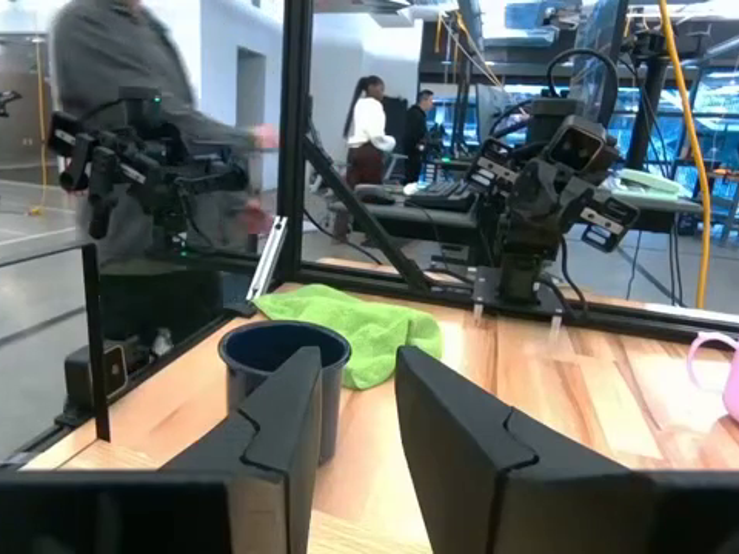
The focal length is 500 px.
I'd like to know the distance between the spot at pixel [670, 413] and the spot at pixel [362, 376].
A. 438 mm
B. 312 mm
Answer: B.
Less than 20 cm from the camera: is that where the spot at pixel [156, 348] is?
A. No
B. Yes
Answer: A.
